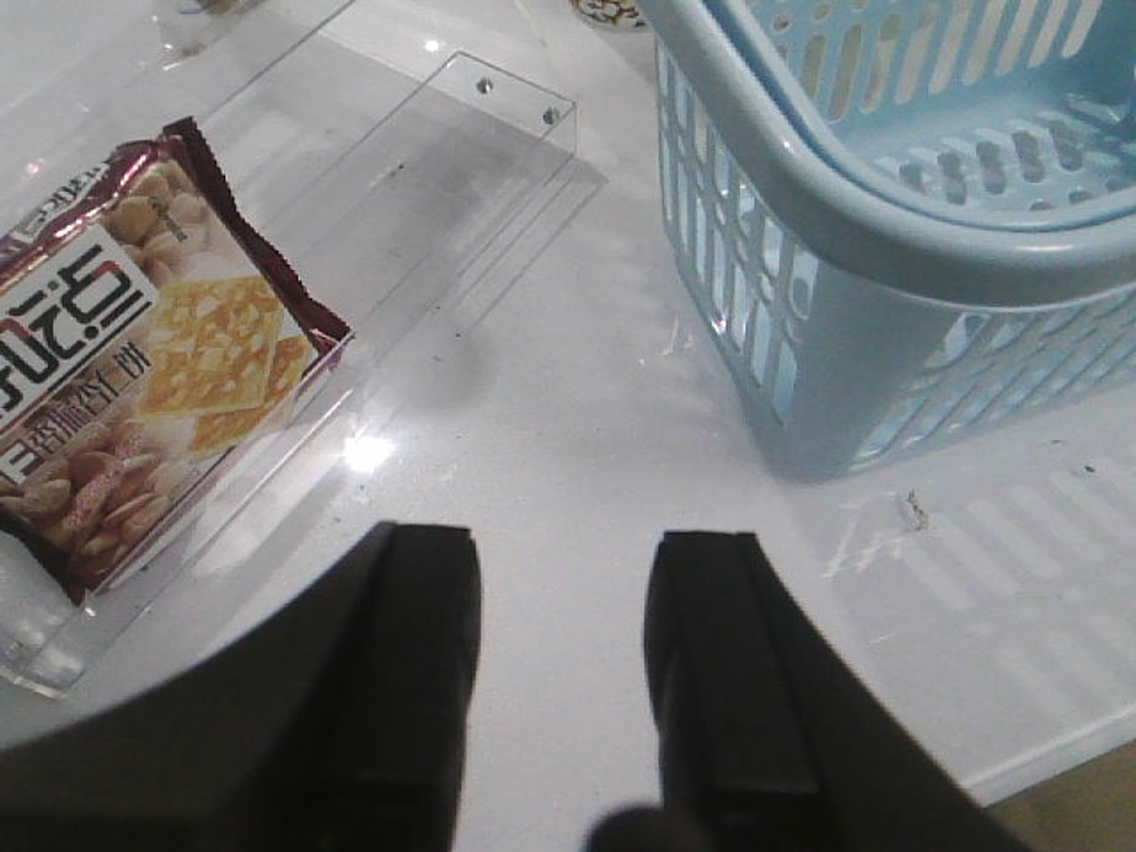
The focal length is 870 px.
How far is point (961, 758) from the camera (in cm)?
30.8
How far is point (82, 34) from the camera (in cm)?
54.6
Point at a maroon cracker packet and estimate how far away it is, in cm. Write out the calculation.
Pixel: (160, 329)
Opposite edges: (19, 225), (208, 476)
Size in pixels = √((208 − 19)² + (476 − 225)²) = 314 px
Actual size ≈ 11.2 cm
Distance from the camera = focal length × actual size / size in pixels = 870 × 11.2 / 314 = 31.0 cm
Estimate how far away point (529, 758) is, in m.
0.31
